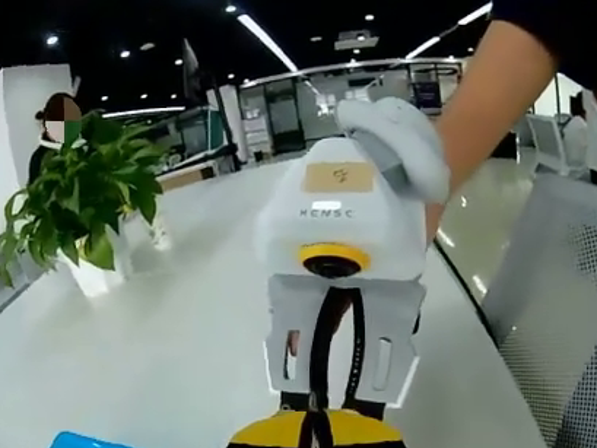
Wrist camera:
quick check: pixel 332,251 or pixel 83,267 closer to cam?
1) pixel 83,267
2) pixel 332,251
2)
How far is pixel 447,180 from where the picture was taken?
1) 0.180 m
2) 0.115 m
2)
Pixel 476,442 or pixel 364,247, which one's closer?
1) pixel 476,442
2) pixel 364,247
2)
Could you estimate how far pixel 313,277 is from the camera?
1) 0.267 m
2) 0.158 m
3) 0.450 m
2)
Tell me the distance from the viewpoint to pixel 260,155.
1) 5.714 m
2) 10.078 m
1)
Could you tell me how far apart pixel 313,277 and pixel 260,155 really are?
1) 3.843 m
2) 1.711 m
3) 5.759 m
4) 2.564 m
3)
